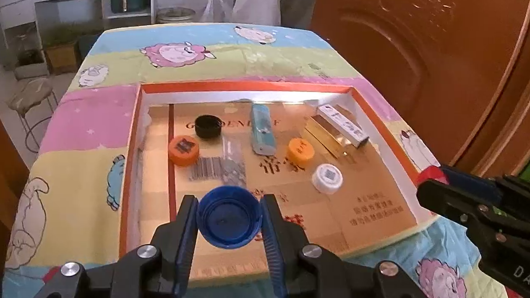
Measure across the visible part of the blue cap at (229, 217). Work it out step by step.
Actual span ≈ 3.1 cm
Edges: (229, 185), (229, 249)
Span in the image = 249 - 185 = 64 px
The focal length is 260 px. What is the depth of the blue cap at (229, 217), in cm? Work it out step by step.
Distance = focal length × actual span / span in the image = 260 × 3.1 / 64 = 12.6 cm
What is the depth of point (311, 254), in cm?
7.3
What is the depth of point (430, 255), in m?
0.187
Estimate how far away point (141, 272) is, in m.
0.065
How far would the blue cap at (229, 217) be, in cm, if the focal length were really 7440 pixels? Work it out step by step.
Distance = focal length × actual span / span in the image = 7440 × 3.1 / 64 = 360.4 cm
